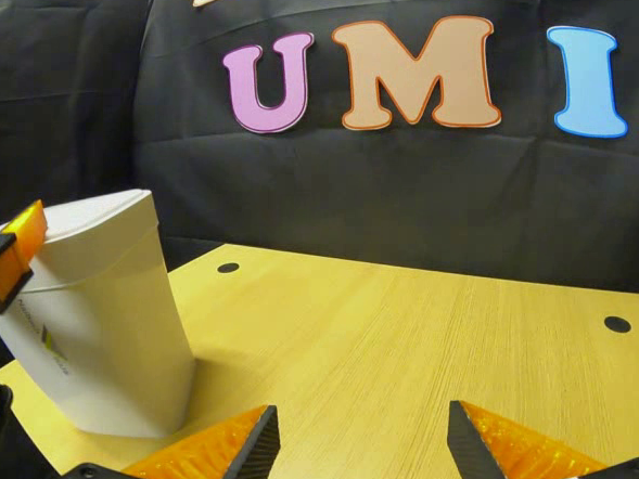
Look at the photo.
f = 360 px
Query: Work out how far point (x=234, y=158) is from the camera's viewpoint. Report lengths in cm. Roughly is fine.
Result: The depth is 94 cm.
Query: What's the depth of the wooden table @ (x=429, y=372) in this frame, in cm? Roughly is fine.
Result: I'd estimate 42 cm.
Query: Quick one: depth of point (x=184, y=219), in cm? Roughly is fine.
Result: Estimated at 109 cm.
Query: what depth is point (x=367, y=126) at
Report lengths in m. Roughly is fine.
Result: The depth is 0.75 m.
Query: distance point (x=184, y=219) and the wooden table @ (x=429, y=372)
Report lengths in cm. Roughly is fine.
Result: 93 cm
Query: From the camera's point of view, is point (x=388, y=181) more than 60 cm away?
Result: yes
